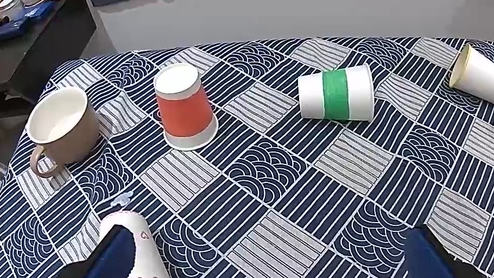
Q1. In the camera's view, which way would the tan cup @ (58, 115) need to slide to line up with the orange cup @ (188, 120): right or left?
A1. right

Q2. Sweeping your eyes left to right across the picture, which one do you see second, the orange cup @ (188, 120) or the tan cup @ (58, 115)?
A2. the orange cup

